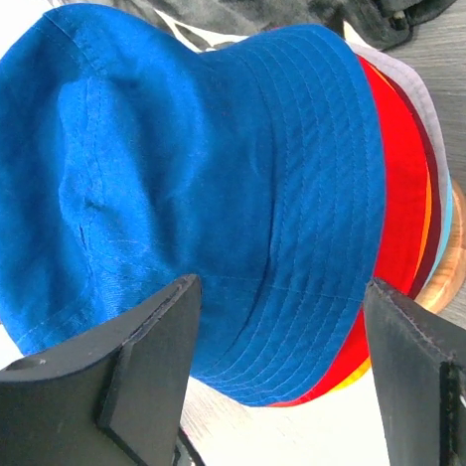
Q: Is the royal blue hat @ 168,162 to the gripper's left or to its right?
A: For the royal blue hat @ 168,162, it's left.
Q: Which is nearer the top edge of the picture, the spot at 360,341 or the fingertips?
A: The fingertips are closer to the top edge than the spot at 360,341.
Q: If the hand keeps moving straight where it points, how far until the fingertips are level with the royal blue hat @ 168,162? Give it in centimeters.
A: 4.9 centimeters ahead.
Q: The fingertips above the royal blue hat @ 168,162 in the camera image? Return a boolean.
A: False.
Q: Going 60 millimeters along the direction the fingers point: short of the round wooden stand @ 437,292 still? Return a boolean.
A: true
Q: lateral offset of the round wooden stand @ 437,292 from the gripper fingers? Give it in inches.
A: From here, 4.6 inches to the right.
